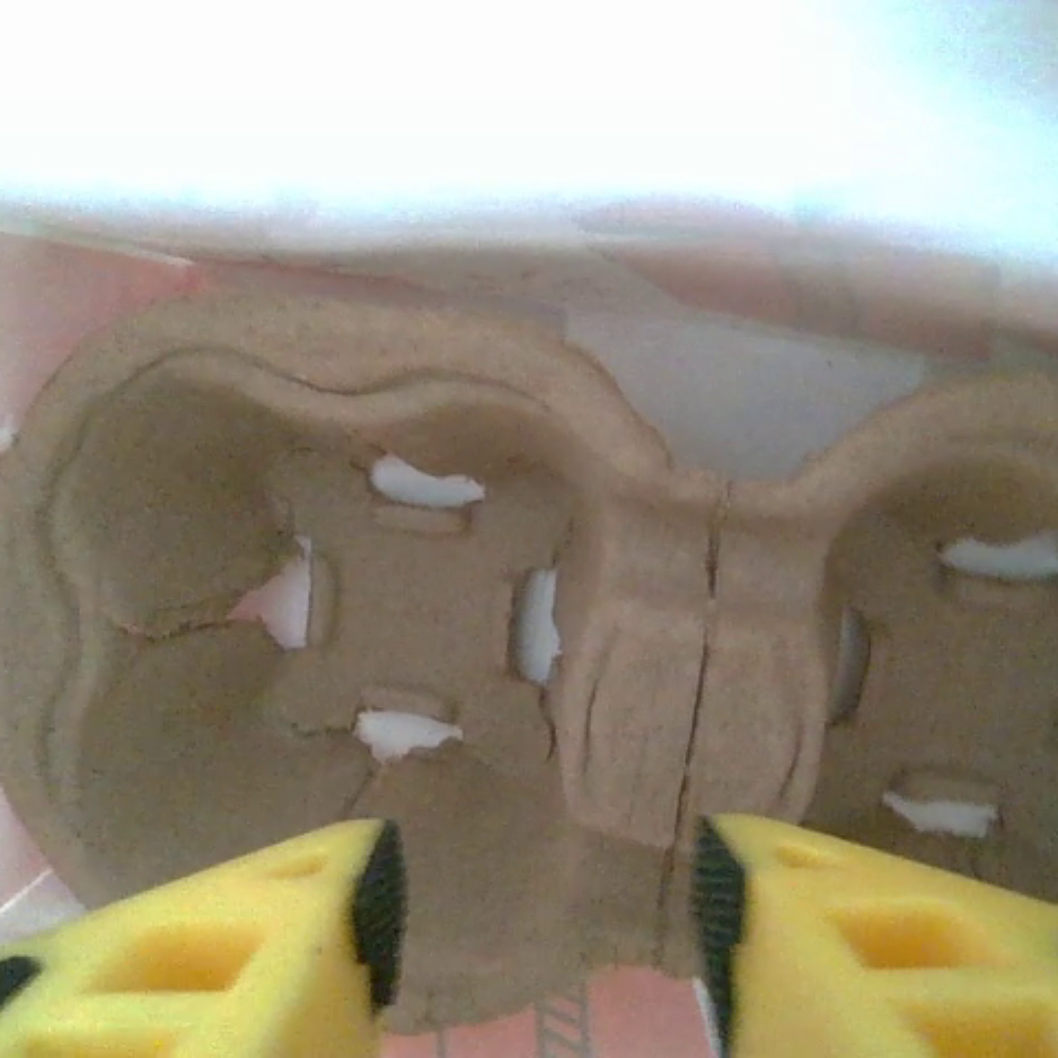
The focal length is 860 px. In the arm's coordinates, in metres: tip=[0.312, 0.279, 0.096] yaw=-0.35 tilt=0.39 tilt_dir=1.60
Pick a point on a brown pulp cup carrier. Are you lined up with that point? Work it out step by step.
Brown pulp cup carrier: pixel (490, 662)
Spot straight below the gripper: (605, 674)
Error right in the picture ~ -0.023 m
Error up in the picture ~ 0.002 m
Picture right, in the arm's axes = (cos(yaw), sin(yaw)) = (cos(-0.35), sin(-0.35)) = (0.939, -0.343)
Picture up, in the arm's axes = (-sin(yaw), cos(yaw)) = (0.343, 0.939)
Move = error right * picture right + error up * picture up = -0.023 * (0.939, -0.343) + 0.002 * (0.343, 0.939) = (-0.021, 0.010) m
New position = tip + move = (0.312, 0.279) + (-0.021, 0.010) = (0.291, 0.289) m
Distance to move = sqrt((-0.021)**2 + 0.010**2) = 0.023 m
Lined up (within 0.02 m)? 0.023 >= 0.02, so no
